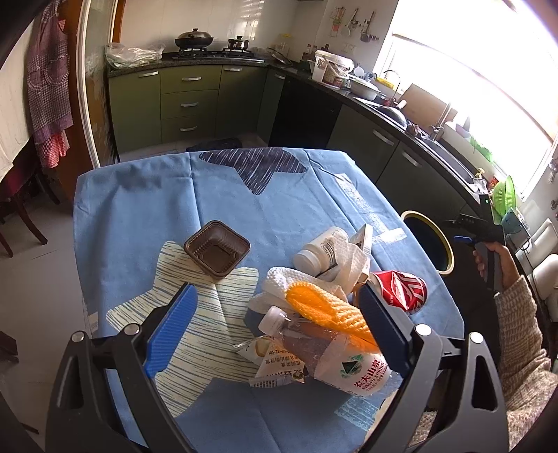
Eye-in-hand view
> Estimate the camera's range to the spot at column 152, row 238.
10.9 inches.
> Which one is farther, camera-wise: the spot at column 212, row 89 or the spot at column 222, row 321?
The spot at column 212, row 89.
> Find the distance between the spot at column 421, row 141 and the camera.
29.8 inches.
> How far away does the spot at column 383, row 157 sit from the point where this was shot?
35.0 inches.
